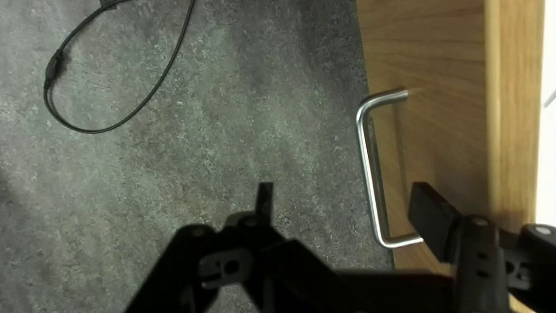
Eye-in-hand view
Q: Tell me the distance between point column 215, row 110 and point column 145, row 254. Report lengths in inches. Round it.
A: 24 inches
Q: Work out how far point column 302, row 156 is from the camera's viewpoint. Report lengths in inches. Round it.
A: 43 inches
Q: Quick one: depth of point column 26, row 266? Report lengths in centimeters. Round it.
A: 120 centimeters
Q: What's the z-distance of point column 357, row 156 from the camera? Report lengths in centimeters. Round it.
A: 108 centimeters
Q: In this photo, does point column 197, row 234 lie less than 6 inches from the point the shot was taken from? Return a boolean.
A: true
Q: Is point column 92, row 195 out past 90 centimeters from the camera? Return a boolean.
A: true
